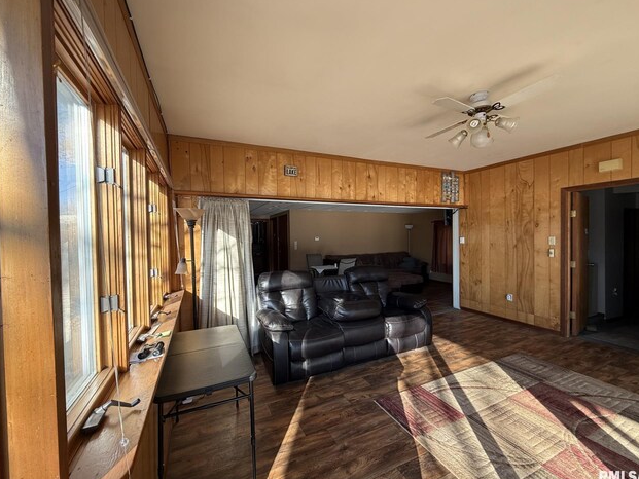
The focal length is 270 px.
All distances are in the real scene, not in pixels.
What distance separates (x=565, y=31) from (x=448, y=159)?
2770 mm

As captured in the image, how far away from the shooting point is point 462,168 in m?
4.85

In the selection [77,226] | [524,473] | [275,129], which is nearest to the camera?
[77,226]

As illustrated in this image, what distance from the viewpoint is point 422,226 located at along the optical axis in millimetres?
8891

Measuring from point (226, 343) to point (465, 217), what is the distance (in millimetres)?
4887

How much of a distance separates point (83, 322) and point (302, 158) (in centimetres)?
314

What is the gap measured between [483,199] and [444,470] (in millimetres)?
4412

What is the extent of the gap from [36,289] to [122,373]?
2.93 ft

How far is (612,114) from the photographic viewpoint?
106 inches

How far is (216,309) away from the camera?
3.34 m

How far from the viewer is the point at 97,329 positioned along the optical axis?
1.18 metres

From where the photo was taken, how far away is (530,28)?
1544mm

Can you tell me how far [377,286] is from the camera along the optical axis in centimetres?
397

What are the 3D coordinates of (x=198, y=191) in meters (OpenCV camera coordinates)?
(-1.46, -0.58, 3.28)

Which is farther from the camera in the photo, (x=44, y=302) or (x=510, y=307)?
(x=510, y=307)

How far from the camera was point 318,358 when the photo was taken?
2877mm

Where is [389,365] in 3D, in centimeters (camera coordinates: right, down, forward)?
(80, 144, 307)

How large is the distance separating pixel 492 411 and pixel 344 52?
116 inches

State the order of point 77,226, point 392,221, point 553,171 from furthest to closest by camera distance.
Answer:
point 392,221
point 553,171
point 77,226

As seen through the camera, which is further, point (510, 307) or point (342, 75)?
point (510, 307)

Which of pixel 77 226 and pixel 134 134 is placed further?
pixel 134 134

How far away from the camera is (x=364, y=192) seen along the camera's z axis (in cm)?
425

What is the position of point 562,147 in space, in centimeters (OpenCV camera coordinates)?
(340, -129, 375)
